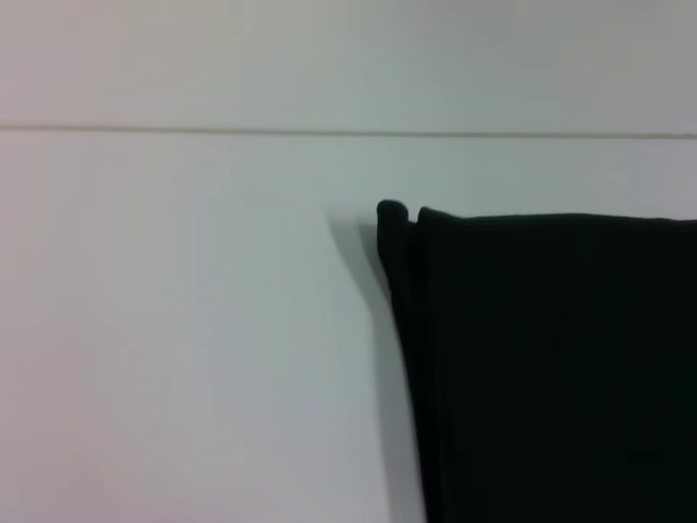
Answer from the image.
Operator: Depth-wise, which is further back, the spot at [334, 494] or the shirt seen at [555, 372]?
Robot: the shirt seen at [555, 372]
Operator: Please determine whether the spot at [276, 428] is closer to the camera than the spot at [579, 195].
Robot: yes
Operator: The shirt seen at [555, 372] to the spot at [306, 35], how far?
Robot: 0.254 m
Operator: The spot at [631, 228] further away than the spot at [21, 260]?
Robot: yes
